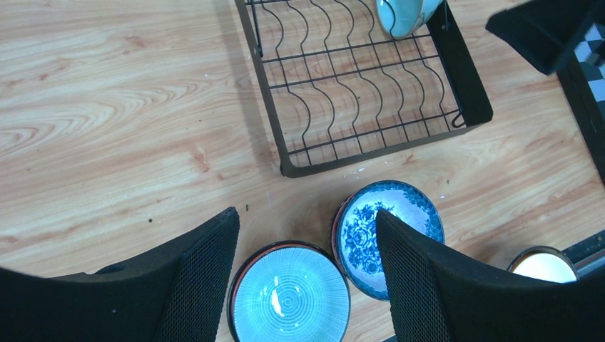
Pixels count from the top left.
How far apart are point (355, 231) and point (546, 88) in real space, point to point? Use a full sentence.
From point (355, 231) to point (546, 88) it is 45.1 cm.

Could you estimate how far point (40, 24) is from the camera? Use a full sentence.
In camera coordinates, point (40, 24) has a depth of 37.7 cm.

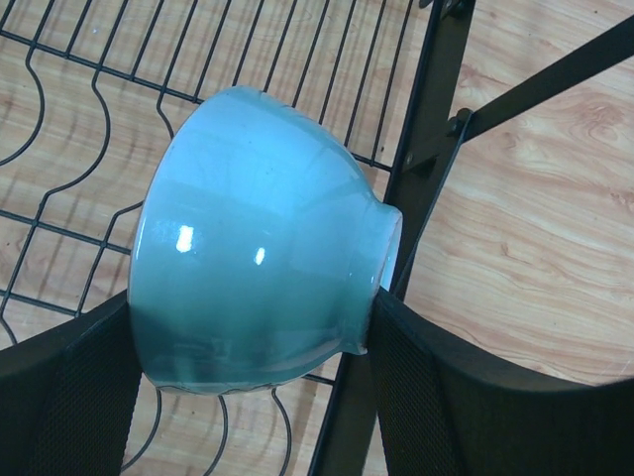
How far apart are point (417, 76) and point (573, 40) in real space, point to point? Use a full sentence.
From point (417, 76) to point (573, 40) it is 15.8 cm.

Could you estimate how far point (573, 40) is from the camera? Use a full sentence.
In camera coordinates, point (573, 40) has a depth of 33.4 cm.

